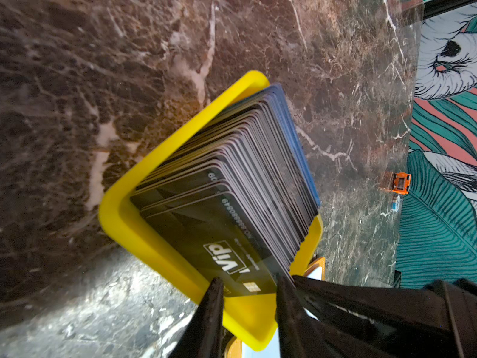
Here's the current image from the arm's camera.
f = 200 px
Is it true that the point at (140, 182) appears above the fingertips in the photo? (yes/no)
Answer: Yes.
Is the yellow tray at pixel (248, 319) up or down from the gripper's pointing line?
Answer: To aim directly at the yellow tray at pixel (248, 319), the end effector must shift, in its own frame, down.
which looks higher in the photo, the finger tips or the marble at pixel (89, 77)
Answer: In the photo, the marble at pixel (89, 77) appears higher than the finger tips.
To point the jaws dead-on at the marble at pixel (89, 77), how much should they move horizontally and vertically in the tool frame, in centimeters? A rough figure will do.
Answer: The in-plane displacement from the gripper axis to the marble at pixel (89, 77) amounts to 7 centimeters left and 8 centimeters up.
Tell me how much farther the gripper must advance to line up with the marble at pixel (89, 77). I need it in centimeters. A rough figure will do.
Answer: The remaining forward travel before the fingers are even with the marble at pixel (89, 77) is 4 centimeters.
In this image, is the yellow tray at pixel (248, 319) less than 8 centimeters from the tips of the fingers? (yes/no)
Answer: Yes.
